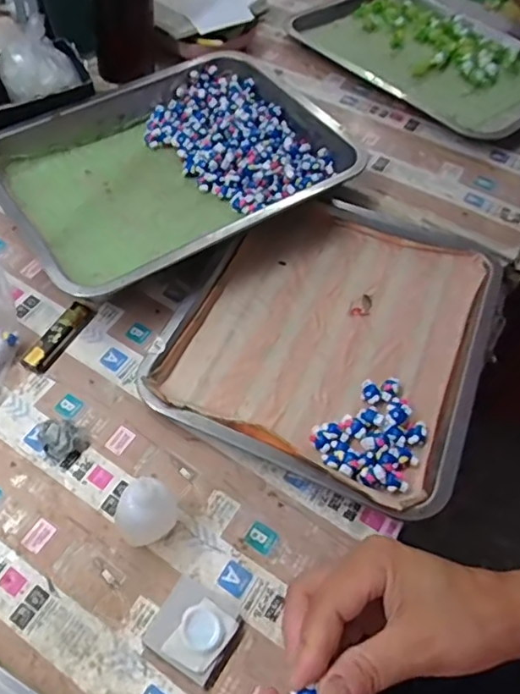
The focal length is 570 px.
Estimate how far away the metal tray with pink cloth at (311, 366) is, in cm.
52.8
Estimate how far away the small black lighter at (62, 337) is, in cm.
52.8
